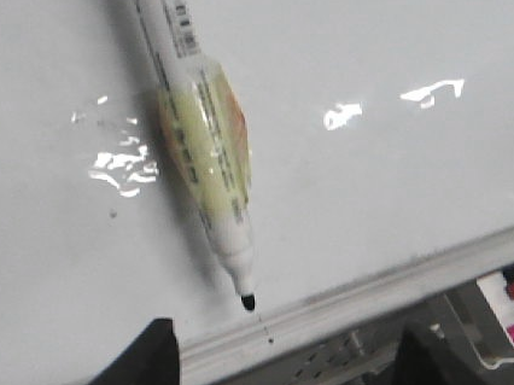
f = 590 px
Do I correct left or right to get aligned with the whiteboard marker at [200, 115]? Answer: left
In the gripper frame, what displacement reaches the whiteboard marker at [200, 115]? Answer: left by 2.7 cm, then up by 2.8 cm, then forward by 9.0 cm
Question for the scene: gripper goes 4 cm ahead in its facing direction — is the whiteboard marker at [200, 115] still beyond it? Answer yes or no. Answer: yes
